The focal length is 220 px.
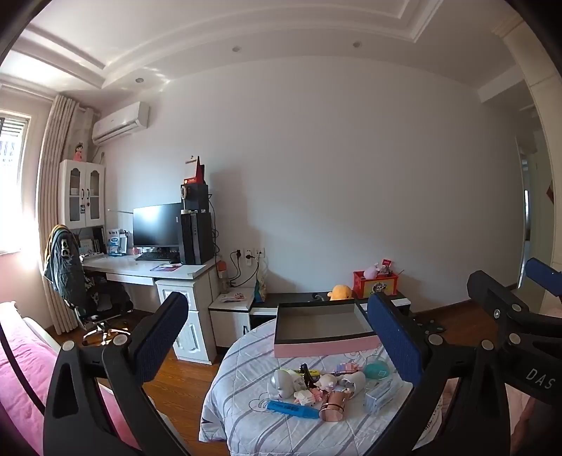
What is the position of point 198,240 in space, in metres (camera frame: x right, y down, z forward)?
(-0.541, 0.068, 1.459)

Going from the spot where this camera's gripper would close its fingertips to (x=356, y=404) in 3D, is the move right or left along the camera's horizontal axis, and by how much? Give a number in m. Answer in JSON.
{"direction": "right", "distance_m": 0.161}

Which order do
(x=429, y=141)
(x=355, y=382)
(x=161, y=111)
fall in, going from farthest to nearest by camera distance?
(x=161, y=111)
(x=429, y=141)
(x=355, y=382)

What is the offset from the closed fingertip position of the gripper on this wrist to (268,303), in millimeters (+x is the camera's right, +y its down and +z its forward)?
(-53, 519, 1458)

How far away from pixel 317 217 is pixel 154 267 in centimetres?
133.3

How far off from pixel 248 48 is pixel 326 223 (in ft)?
5.74

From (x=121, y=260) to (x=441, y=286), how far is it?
10.242 feet

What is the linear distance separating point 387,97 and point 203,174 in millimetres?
1830

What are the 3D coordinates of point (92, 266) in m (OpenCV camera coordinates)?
(-1.603, 0.313, 1.371)

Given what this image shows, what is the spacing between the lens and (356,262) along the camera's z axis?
170.7 cm

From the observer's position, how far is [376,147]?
162.7 cm

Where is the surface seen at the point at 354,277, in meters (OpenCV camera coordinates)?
(0.654, 0.393, 1.690)

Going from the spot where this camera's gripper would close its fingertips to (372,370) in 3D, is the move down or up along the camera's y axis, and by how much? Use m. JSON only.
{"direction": "down", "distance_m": 0.278}

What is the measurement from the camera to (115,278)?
1313 mm

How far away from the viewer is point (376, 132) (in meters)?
1.61

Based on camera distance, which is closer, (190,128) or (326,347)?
(326,347)

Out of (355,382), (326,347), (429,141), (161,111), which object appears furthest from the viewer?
(161,111)

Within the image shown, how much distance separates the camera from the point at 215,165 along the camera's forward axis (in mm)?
1750

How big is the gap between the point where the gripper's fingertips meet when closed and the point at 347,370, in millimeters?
407

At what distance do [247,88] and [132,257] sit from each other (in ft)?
6.32

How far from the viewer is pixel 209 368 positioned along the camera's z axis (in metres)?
1.29

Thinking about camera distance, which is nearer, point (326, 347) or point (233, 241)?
point (326, 347)

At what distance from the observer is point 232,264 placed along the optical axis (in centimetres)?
177.3

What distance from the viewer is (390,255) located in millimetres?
1676

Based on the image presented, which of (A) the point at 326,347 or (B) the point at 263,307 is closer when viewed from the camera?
(A) the point at 326,347

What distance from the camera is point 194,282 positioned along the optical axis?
50.38 inches

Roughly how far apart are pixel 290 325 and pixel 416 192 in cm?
166.9
